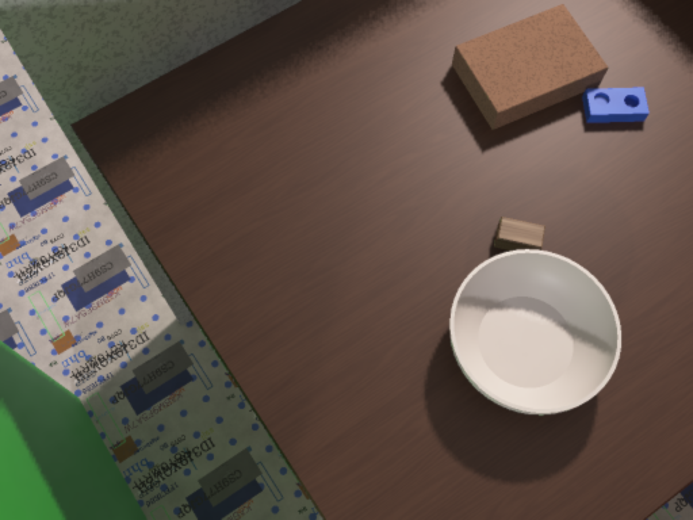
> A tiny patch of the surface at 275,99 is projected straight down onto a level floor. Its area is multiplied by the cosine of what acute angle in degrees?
0 degrees
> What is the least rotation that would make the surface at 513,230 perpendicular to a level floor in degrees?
90 degrees
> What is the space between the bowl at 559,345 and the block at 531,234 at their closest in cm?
2.0 cm
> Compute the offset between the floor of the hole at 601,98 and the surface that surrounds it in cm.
0.5 cm
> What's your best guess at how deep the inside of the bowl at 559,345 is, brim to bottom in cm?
4.4 cm
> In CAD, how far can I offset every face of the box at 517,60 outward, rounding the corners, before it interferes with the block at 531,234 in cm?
11.7 cm
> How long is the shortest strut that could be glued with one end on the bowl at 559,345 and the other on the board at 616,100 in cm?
19.5 cm
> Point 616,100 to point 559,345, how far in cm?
29.4 cm
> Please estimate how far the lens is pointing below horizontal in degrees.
68 degrees
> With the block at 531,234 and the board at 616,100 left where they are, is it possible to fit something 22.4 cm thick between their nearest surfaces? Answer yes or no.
No
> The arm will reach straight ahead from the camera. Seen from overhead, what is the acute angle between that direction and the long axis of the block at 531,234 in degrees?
77 degrees
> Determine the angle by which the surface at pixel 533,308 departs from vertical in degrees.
90 degrees
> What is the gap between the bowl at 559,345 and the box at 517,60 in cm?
16.7 cm
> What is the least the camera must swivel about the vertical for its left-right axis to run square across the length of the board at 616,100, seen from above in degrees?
87 degrees
